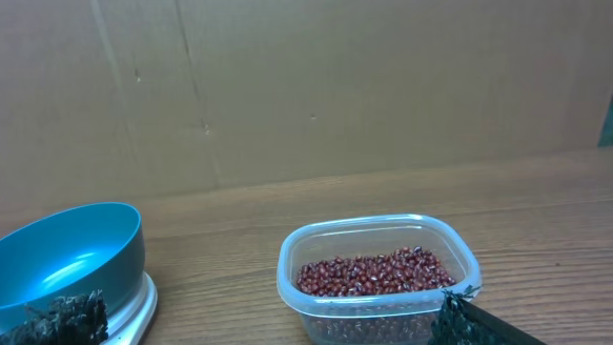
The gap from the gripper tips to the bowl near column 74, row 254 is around 15 in.
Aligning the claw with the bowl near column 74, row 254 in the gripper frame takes 9 in left and 7 in down.
